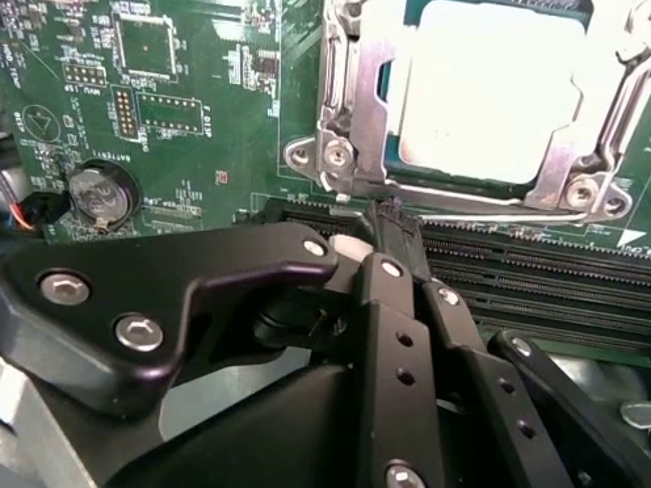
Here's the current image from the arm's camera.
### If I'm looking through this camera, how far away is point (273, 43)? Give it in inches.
approximately 5.6 in

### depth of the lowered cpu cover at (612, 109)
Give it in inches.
approximately 5.1 in

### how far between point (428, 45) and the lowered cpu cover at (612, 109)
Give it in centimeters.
approximately 5.0 cm

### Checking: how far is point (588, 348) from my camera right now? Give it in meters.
approximately 0.181 m

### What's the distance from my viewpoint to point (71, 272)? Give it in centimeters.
approximately 7.8 cm

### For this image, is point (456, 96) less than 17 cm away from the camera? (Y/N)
Y

